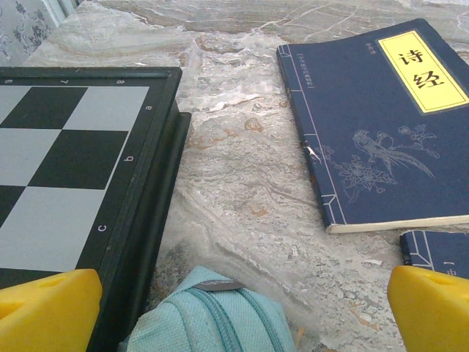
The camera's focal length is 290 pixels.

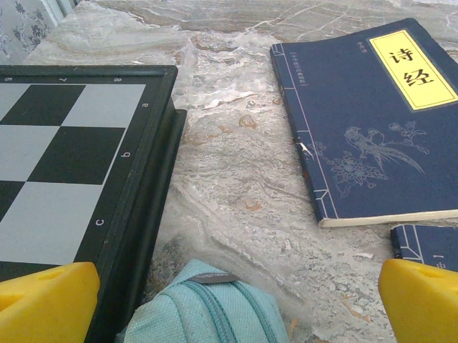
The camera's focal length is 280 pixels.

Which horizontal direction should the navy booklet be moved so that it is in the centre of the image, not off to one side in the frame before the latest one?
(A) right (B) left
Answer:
B
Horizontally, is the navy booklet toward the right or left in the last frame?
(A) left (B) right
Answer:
B
